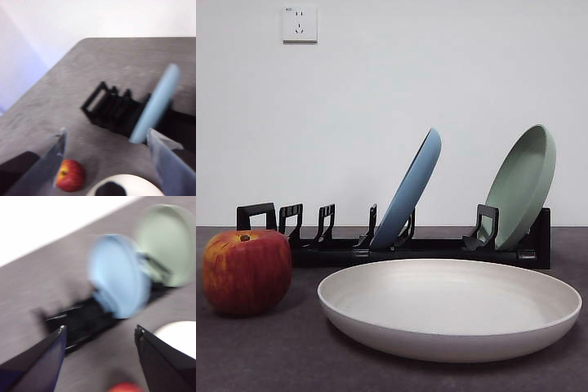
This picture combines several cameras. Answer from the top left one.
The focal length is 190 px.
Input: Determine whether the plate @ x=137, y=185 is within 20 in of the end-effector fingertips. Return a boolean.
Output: true
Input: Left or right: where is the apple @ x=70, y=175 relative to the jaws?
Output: left
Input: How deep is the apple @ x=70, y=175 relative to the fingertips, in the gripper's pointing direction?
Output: approximately 8.3 in
